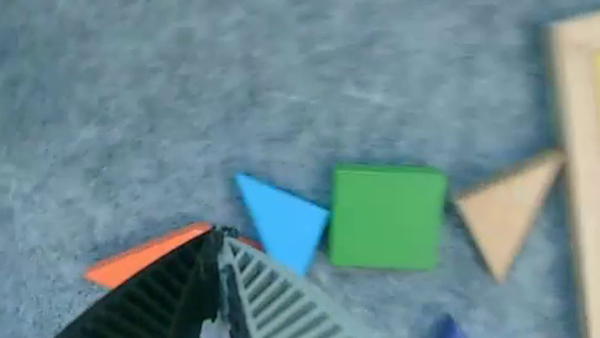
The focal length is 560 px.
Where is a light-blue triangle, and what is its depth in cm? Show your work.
Position in the image: (290, 224)
Edges: (263, 244), (285, 192)
Size in pixels = sqrt((285 - 263)**2 + (244 - 192)**2) = 56 px
Actual size ~ 1.8 cm
Depth = focal length * actual size / size in pixels = 560 * 1.8 / 56 = 18.0 cm
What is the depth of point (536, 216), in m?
0.185
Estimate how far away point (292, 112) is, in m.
0.185
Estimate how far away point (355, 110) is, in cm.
18.2
